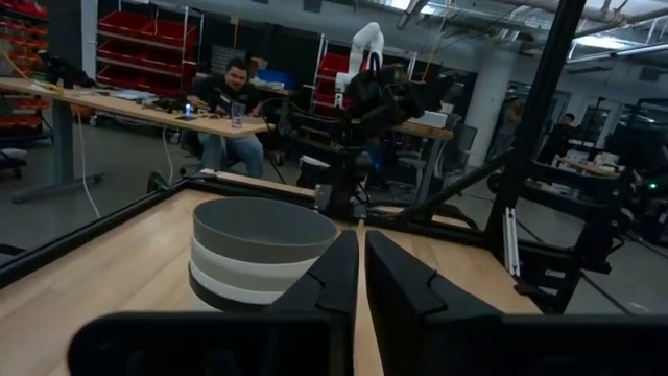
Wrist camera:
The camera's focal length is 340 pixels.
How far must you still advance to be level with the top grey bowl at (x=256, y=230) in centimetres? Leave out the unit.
29.4
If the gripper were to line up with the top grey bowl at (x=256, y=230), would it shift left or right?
left
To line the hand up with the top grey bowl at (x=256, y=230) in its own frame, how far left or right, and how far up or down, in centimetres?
11.4 to the left, then 14.0 down
